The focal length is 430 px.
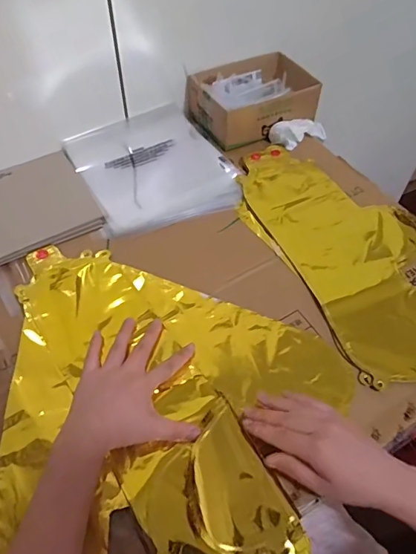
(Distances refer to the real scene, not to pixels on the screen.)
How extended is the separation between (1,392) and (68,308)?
0.378 feet

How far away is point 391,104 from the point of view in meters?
1.382

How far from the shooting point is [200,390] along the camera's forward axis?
18.31 inches

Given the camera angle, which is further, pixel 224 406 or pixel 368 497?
pixel 224 406

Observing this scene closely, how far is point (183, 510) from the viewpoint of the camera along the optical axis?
0.397 m

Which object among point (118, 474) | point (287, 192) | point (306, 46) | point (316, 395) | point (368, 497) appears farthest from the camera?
point (306, 46)

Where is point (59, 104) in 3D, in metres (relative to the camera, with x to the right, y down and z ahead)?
(-0.226, -0.263, 0.658)

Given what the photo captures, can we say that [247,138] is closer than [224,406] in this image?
No

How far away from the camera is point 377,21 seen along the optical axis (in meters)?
1.229

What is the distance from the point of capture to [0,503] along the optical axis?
39.8cm

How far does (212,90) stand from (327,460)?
608mm

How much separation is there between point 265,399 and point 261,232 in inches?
9.93

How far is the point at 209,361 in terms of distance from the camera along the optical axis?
0.483 meters

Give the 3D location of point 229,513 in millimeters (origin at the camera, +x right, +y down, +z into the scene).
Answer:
(20, 213, 390)

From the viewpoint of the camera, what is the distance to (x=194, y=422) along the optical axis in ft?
1.450

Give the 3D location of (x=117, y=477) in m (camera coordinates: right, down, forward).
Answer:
(-0.088, 0.194, 0.418)

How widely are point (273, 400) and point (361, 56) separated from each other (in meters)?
1.249

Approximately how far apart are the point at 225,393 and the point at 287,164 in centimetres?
39.3

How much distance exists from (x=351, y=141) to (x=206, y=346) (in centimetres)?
127.4

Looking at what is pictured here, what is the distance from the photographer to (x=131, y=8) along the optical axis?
0.604 m

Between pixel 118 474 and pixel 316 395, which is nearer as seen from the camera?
pixel 118 474

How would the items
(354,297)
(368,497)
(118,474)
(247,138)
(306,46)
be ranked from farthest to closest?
(306,46)
(247,138)
(354,297)
(118,474)
(368,497)

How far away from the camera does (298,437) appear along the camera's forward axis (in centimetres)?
39.5
